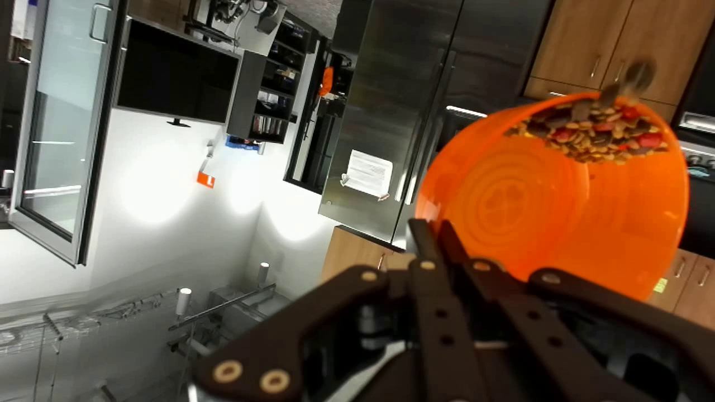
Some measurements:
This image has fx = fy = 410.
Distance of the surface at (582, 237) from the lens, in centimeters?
21.8
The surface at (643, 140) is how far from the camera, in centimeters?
17.2
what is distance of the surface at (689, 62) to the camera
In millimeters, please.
1810
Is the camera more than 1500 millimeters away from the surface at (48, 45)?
Yes.
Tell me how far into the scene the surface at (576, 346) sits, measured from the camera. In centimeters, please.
8.5
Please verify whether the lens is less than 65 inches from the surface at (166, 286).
No.
